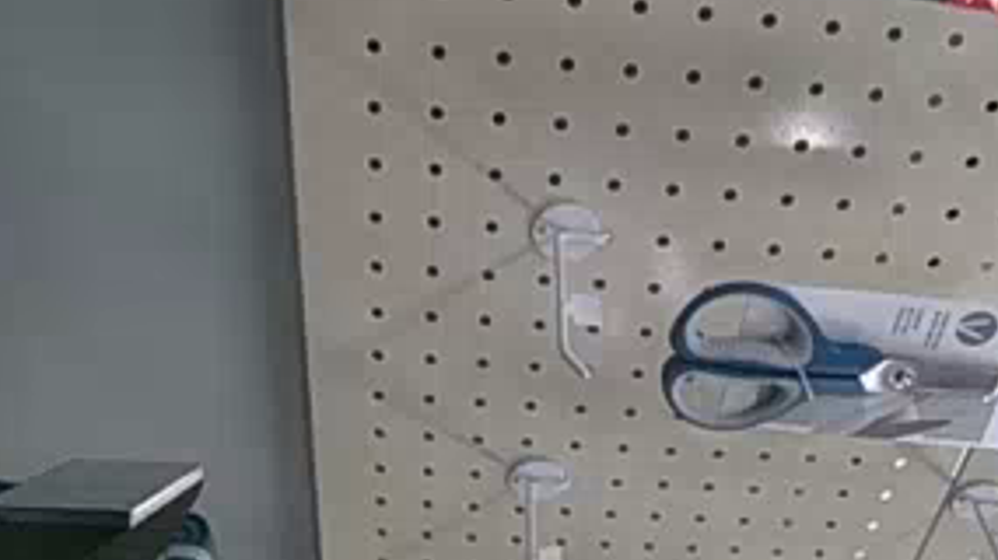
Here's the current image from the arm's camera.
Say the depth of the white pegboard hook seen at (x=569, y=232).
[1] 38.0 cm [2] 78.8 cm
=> [1] 38.0 cm
